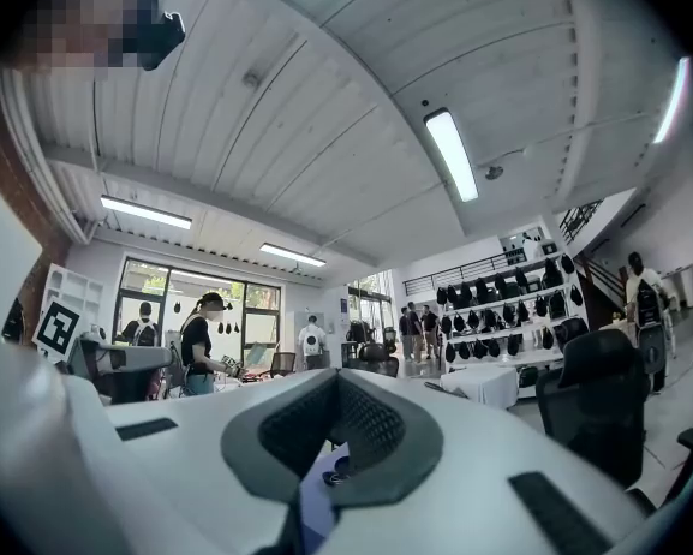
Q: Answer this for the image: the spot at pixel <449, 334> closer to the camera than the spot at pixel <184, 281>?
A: yes
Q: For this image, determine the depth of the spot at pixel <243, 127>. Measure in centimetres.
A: 120
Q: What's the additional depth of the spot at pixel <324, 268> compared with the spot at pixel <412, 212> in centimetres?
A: 192
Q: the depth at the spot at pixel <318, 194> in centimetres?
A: 214
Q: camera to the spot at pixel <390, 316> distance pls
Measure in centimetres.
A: 721
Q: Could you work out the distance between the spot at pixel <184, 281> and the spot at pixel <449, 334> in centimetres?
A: 507
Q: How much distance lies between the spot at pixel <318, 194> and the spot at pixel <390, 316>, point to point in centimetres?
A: 611
